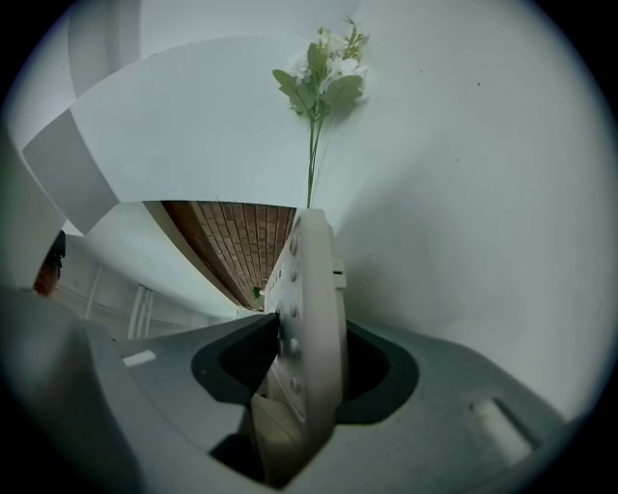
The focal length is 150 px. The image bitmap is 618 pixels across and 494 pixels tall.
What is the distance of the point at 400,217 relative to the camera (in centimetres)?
9.1

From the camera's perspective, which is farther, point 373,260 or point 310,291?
point 373,260

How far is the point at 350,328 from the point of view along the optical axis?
6.8cm

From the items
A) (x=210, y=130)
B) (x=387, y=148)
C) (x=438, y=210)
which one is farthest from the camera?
(x=210, y=130)

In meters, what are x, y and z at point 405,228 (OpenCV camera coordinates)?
(0.063, -0.012, 0.086)

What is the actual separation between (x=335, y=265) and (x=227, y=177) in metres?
0.40

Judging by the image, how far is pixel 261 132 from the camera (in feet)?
0.84

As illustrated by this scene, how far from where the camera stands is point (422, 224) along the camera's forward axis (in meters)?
0.07

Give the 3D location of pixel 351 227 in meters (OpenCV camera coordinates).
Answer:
(0.047, -0.021, 0.162)

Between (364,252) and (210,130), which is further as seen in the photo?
(210,130)

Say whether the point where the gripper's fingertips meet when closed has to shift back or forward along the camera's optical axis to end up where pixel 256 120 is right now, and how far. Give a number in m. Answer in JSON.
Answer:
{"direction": "forward", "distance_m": 0.128}

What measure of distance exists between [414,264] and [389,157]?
0.09 metres

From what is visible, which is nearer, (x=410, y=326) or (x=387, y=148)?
(x=410, y=326)

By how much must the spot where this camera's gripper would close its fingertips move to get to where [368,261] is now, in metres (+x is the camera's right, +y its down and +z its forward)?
(0.060, -0.039, 0.019)

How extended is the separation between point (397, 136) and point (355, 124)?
0.291 feet

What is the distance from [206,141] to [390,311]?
0.44 metres

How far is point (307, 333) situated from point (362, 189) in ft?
0.45

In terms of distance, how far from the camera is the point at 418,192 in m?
0.07

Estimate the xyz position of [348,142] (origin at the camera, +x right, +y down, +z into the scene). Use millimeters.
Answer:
(51, -139, 167)

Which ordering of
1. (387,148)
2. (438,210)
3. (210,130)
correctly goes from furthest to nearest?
(210,130) → (387,148) → (438,210)

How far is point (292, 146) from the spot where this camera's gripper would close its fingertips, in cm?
33.5

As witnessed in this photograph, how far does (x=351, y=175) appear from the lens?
0.16 metres

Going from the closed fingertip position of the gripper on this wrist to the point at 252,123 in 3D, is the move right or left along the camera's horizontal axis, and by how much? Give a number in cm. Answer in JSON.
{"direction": "left", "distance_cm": 11.2}

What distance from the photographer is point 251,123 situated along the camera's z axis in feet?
0.79

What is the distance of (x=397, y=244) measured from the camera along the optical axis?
9.3cm

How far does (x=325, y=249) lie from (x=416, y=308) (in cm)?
6.6

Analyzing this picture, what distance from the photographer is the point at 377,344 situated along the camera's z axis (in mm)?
53
